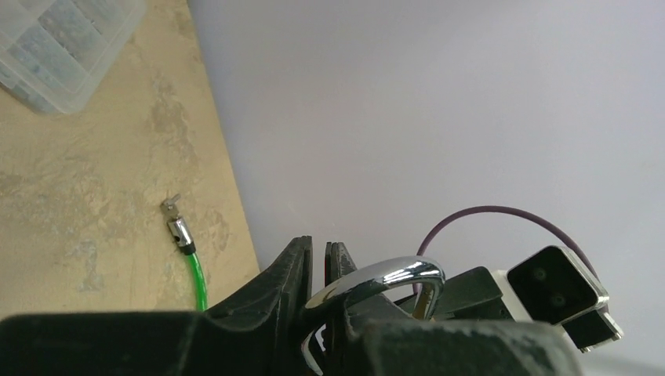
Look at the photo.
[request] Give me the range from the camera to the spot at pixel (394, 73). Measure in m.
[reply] 0.631 meters.
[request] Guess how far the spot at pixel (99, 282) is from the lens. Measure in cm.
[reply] 35.9 centimeters.
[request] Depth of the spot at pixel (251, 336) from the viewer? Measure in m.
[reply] 0.042 meters.
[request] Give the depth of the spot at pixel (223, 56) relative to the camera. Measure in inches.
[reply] 26.5 inches.
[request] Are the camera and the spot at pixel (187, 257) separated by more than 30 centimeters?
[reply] Yes.
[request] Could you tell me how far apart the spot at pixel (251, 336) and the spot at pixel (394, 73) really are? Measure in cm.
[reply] 64.4 centimeters.
